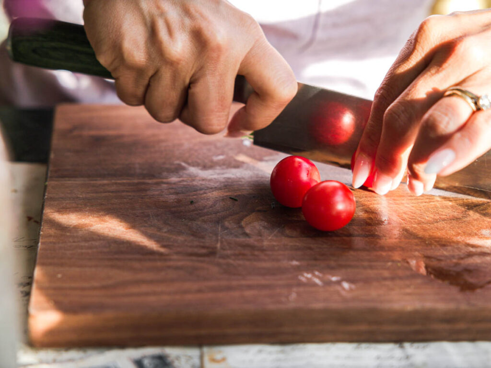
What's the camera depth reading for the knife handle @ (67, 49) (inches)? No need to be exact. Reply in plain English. Depth: 14 inches.
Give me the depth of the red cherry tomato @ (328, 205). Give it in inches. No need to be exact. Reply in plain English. It's roughly 12 inches from the lens.
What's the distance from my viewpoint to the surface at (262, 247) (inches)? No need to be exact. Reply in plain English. 12 inches or so.
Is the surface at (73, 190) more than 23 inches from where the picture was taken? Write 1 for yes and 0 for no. 0
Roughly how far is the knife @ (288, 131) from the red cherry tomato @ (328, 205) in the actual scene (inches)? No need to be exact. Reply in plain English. roughly 3 inches
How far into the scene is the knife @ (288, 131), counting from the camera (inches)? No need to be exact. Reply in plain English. Maybe 14 inches.
